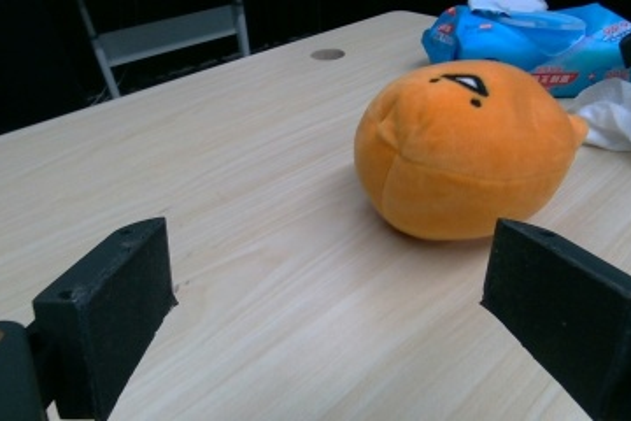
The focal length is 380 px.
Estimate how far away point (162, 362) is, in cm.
21.1
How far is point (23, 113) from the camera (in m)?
1.604
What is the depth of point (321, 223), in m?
0.286
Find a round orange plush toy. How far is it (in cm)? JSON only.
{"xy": [468, 141], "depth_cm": 19.5}
